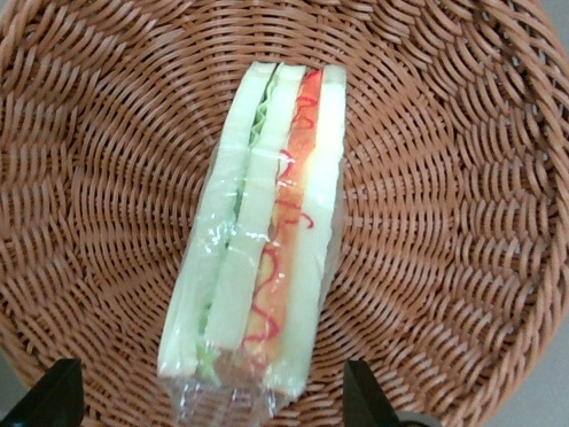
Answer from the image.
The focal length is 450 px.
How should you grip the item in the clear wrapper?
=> Gently, to avoid squashing it
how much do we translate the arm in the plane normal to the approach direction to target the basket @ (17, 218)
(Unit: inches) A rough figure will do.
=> Left 4 in; up 2 in.
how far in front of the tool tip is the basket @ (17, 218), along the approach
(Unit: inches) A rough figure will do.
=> 3 in.
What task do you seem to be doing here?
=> Picking or placing a sandwich
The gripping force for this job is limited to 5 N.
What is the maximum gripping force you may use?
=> 5 N
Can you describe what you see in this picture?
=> A sandwich in clear plastic wrap lies in a round woven brown basket, with the dark tips of a gripper at the bottom edge.
